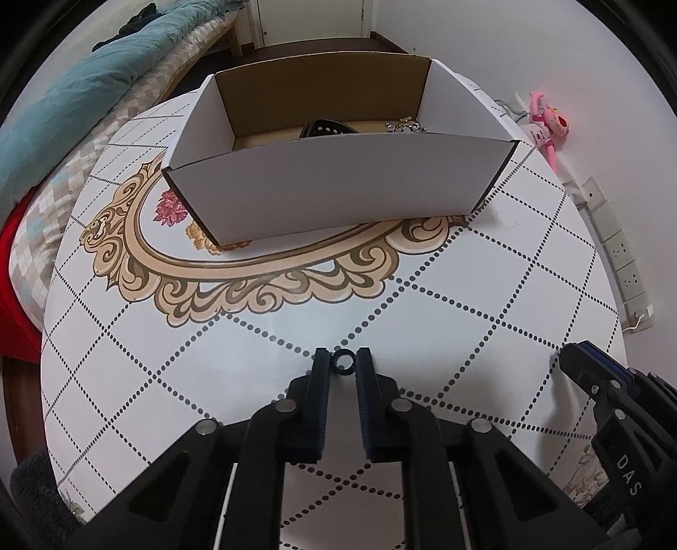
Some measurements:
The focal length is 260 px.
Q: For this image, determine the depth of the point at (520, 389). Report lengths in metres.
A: 0.121
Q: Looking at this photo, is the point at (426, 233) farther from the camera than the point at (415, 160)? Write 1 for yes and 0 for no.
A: 1
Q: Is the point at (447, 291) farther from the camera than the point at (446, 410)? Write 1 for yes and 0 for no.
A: 1
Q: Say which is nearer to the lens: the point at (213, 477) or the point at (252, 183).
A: point at (213, 477)
